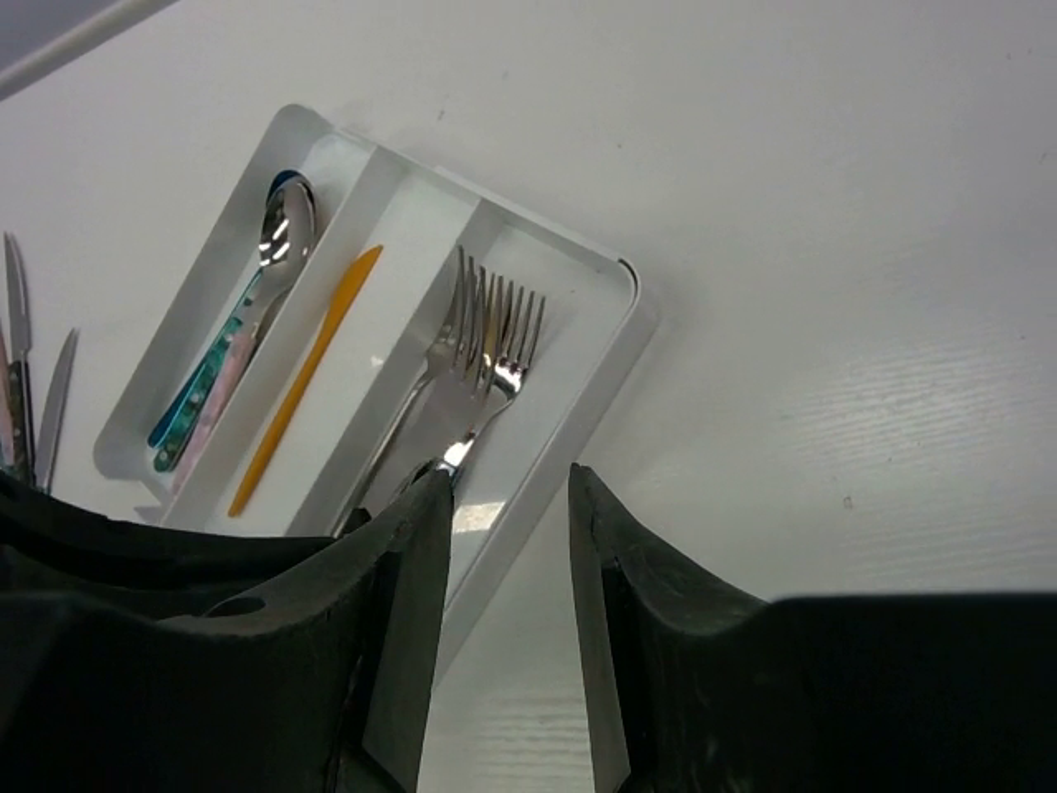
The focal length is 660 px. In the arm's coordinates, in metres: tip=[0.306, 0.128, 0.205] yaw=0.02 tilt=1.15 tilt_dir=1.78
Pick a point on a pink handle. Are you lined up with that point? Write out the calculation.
Pink handle: at (240, 351)
Spot straight below the gripper: (668, 521)
Gap right in the picture ≈ -0.247 m
Gap up in the picture ≈ 0.108 m
Picture right, in the arm's axes = (cos(yaw), sin(yaw)) = (cos(0.02), sin(0.02)) = (1.000, 0.020)
Picture up, in the arm's axes = (-sin(yaw), cos(yaw)) = (-0.020, 1.000)
Move = gap right × picture right + gap up × picture up = -0.247 × (1.000, 0.020) + 0.108 × (-0.020, 1.000) = (-0.249, 0.103) m
New position = tip + move = (0.306, 0.128) + (-0.249, 0.103) = (0.057, 0.231) m
Distance to move = √((-0.249)² + 0.103²) = 0.269 m
Lined up (within 0.02 m)? 0.269 ≥ 0.02, so no
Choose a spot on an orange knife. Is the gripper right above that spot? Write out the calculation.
Orange knife: at (360, 268)
Spot straight below the gripper: (668, 521)
Gap right in the picture ≈ -0.172 m
Gap up in the picture ≈ 0.154 m
Picture right, in the arm's axes = (cos(yaw), sin(yaw)) = (cos(0.02), sin(0.02)) = (1.000, 0.020)
Picture up, in the arm's axes = (-sin(yaw), cos(yaw)) = (-0.020, 1.000)
Move = gap right × picture right + gap up × picture up = -0.172 × (1.000, 0.020) + 0.154 × (-0.020, 1.000) = (-0.175, 0.151) m
New position = tip + move = (0.306, 0.128) + (-0.175, 0.151) = (0.131, 0.279) m
Distance to move = √((-0.175)² + 0.151²) = 0.231 m
Lined up (within 0.02 m)? 0.231 ≥ 0.02, so no
